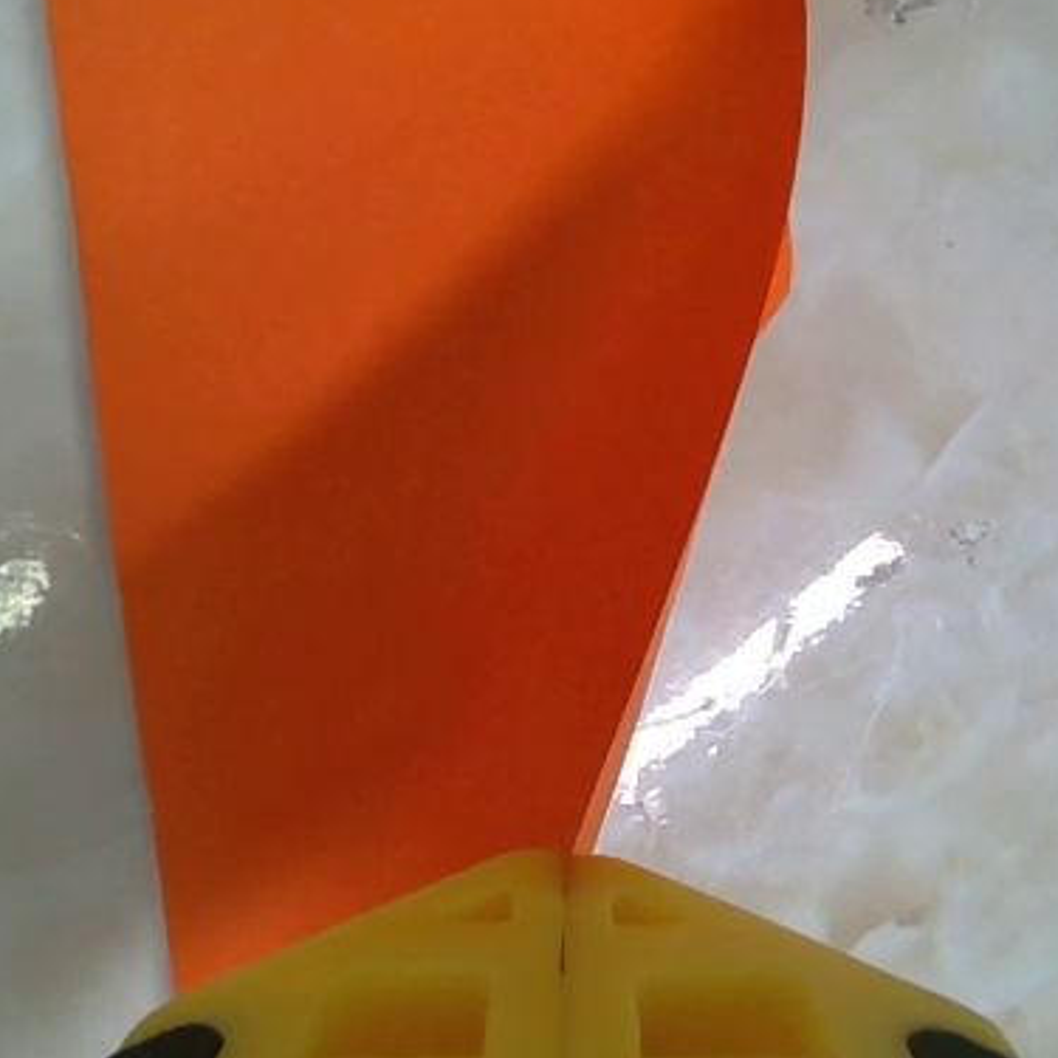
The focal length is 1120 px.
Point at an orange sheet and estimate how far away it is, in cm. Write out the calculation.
Position in the image: (435, 100)
Edge pixels: (99, 403), (757, 322)
Apparent size = √((757 − 99)² + (403 − 322)²) = 663 px
Physical size ≈ 8.8 cm
Depth = focal length × physical size ÷ apparent size = 1120 × 8.8 ÷ 663 = 14.9 cm
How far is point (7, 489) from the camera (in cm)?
12.7
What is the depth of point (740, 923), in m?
0.077
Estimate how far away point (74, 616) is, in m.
0.129
